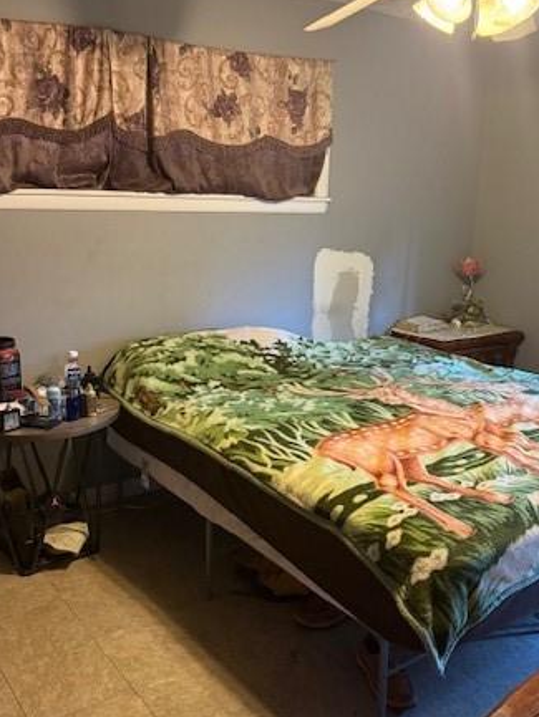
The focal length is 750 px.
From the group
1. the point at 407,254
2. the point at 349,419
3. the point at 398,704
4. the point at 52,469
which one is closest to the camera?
the point at 398,704

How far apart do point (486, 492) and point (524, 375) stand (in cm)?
148

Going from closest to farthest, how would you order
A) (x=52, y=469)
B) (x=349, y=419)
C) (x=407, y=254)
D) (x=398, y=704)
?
(x=398, y=704), (x=349, y=419), (x=52, y=469), (x=407, y=254)

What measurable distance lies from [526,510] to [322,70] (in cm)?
252

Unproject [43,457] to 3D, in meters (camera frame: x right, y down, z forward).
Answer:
(-0.97, 0.43, 3.29)

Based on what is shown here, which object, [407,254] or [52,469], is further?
[407,254]

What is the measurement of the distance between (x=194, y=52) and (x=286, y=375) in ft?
4.82

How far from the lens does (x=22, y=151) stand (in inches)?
116

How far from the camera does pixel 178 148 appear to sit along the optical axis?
3294 millimetres

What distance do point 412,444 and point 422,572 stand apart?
70 centimetres

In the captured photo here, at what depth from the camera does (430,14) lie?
2.25m

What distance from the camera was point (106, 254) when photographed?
10.7 ft

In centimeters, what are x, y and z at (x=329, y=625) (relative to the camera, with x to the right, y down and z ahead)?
(20, 90, 252)

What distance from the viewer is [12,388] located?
116 inches

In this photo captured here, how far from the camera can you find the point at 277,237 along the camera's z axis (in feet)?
12.3

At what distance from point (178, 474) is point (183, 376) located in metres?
0.46

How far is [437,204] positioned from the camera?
4331mm

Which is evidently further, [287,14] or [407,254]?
[407,254]

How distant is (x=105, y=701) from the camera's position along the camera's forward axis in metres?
2.18

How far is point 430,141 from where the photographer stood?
4213mm

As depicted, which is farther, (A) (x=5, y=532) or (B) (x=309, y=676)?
(A) (x=5, y=532)

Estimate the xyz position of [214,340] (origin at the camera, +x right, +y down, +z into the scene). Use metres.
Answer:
(-0.25, -0.08, 3.39)

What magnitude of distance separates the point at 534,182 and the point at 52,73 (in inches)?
105
